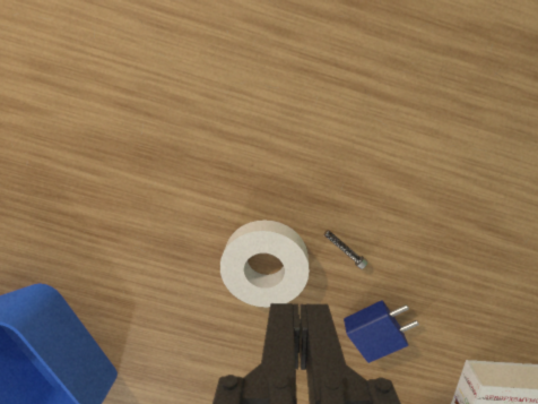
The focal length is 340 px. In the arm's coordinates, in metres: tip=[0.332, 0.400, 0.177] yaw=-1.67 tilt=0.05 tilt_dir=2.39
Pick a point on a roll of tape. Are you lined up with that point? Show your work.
Roll of tape: at (260, 283)
Spot straight below the gripper: (297, 209)
Error right in the image ≈ -0.027 m
Error up in the image ≈ -0.059 m
Image right, in the arm's axes = (cos(yaw), sin(yaw)) = (cos(-1.67), sin(-1.67)) = (-0.099, -0.995)
Image up, in the arm's axes = (-sin(yaw), cos(yaw)) = (0.995, -0.099)
Move = error right × image right + error up × image up = -0.027 × (-0.099, -0.995) + (-0.059) × (0.995, -0.099) = (-0.056, 0.033) m
Target = tip + move = (0.332, 0.400) + (-0.056, 0.033) = (0.276, 0.433) m
Length of the move = √((-0.056)² + 0.033²) = 0.065 m
Lined up (within 0.02 m)? 0.065 ≥ 0.02, so no
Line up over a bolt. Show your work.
Bolt: at (347, 250)
Spot straight below the gripper: (297, 209)
Error right in the image ≈ 0.040 m
Error up in the image ≈ -0.030 m
Image right, in the arm's axes = (cos(yaw), sin(yaw)) = (cos(-1.67), sin(-1.67)) = (-0.099, -0.995)
Image up, in the arm's axes = (-sin(yaw), cos(yaw)) = (0.995, -0.099)
Move = error right × image right + error up × image up = 0.040 × (-0.099, -0.995) + (-0.030) × (0.995, -0.099) = (-0.034, -0.037) m
Target = tip + move = (0.332, 0.400) + (-0.034, -0.037) = (0.298, 0.363) m
Length of the move = √((-0.034)² + (-0.037)²) = 0.050 m
Lined up before moving (within 0.02 m)? 0.050 ≥ 0.02, so no
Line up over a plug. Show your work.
Plug: at (378, 331)
Spot straight below the gripper: (297, 209)
Error right in the image ≈ 0.069 m
Error up in the image ≈ -0.096 m
Image right, in the arm's axes = (cos(yaw), sin(yaw)) = (cos(-1.67), sin(-1.67)) = (-0.099, -0.995)
Image up, in the arm's axes = (-sin(yaw), cos(yaw)) = (0.995, -0.099)
Move = error right × image right + error up × image up = 0.069 × (-0.099, -0.995) + (-0.096) × (0.995, -0.099) = (-0.102, -0.059) m
Target = tip + move = (0.332, 0.400) + (-0.102, -0.059) = (0.230, 0.341) m
Length of the move = √((-0.102)² + (-0.059)²) = 0.118 m
Lined up before moving (within 0.02 m)? 0.118 ≥ 0.02, so no
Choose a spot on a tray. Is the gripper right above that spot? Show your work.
Tray: at (58, 351)
Spot straight below the gripper: (297, 209)
Error right in the image ≈ -0.197 m
Error up in the image ≈ -0.119 m
Image right, in the arm's axes = (cos(yaw), sin(yaw)) = (cos(-1.67), sin(-1.67)) = (-0.099, -0.995)
Image up, in the arm's axes = (-sin(yaw), cos(yaw)) = (0.995, -0.099)
Move = error right × image right + error up × image up = -0.197 × (-0.099, -0.995) + (-0.119) × (0.995, -0.099) = (-0.099, 0.208) m
Target = tip + move = (0.332, 0.400) + (-0.099, 0.208) = (0.233, 0.608) m
Length of the move = √((-0.099)² + 0.208²) = 0.230 m
Lined up (within 0.02 m)? 0.230 ≥ 0.02, so no
